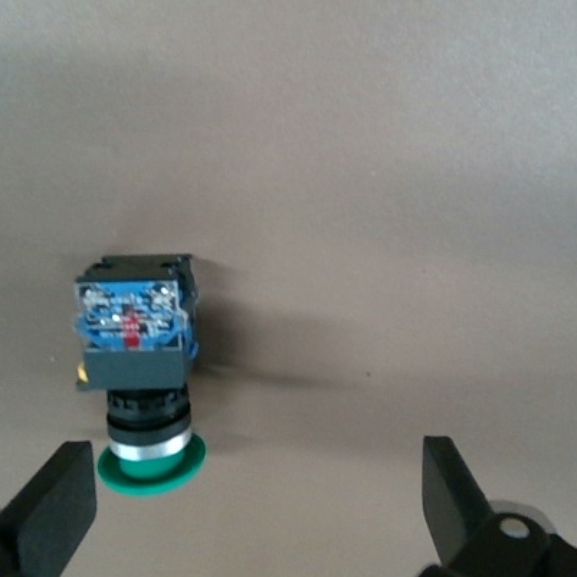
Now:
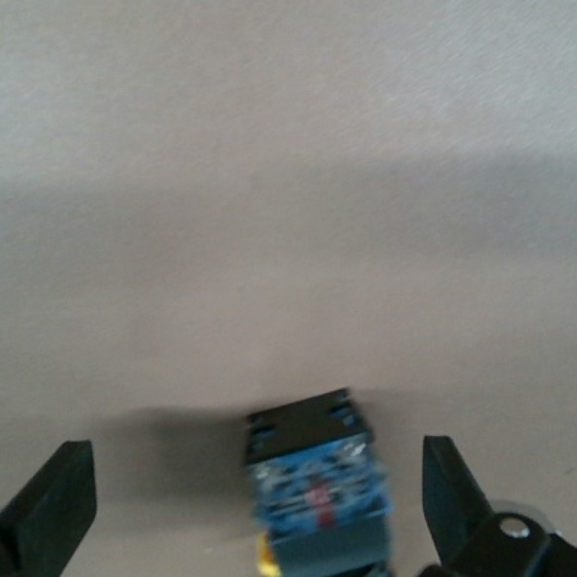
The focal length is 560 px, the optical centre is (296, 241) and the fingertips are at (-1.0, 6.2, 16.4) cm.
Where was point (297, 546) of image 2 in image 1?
[104, 358]
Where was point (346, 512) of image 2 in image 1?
[150, 341]
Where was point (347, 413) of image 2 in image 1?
[174, 266]
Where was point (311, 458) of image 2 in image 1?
[129, 290]
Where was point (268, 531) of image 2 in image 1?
[84, 341]
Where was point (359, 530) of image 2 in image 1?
[158, 358]
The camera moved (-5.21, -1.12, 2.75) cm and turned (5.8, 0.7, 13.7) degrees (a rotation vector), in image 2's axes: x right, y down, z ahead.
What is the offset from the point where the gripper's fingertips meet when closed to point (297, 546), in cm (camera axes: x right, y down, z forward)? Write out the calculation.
Match in image 1: (104, 358)
Lens distortion: small
Corrected for the turn = (104, 358) rotated by (-5.8, -0.7, -13.7) degrees = (132, 464)
Disparity in x = 132 − 297 = -165 px
Pixels from centre = 132 − 296 = -164 px
Depth = (focal length × move right − pixels from centre × move ahead) ÷ disparity = (560 × (-5.21) − (-164) × 2.75) ÷ (-165) = (-2917.6 − (-451)) ÷ (-165) = -2466.6 ÷ (-165) = 14.9 cm
Right of the camera = (x − centre x) × depth ÷ focal length = (297 − 296) × 14.9 ÷ 560 = 0.0 cm
Down from the camera = (y − centre y) × depth ÷ focal length = (546 − 241) × 14.9 ÷ 560 = 8.1 cm
From the fingertips = (right, down, depth) − fingertips = (0.0, 8.1, 14.9) − (-1.0, 6.2, 16.4) = (1.0, 1.9, -1.5) cm
Would closing now pinch that exact spot? no
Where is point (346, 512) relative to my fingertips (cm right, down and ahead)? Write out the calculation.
Match in image 1: (150, 341)
Lens distortion: small
Corrected for the turn = (150, 341) rotated by (-5.8, -0.7, -13.7) degrees = (174, 435)
Disparity in x = 174 − 346 = -172 px
Pixels from centre = 174 − 296 = -122 px
Depth = (focal length × move right − pixels from centre × move ahead) ÷ disparity = (560 × (-5.21) − (-122) × 2.75) ÷ (-172) = (-2917.6 − (-335.5)) ÷ (-172) = -2582.1 ÷ (-172) = 15.0 cm
Right of the camera = (x − centre x) × depth ÷ focal length = (346 − 296) × 15.0 ÷ 560 = 1.3 cm
Down from the camera = (y − centre y) × depth ÷ focal length = (512 − 241) × 15.0 ÷ 560 = 7.3 cm
From the fingertips = (right, down, depth) − fingertips = (1.3, 7.3, 15.0) − (-1.0, 6.2, 16.4) = (2.3, 1.1, -1.4) cm
Would closing now pinch that exact spot? maybe
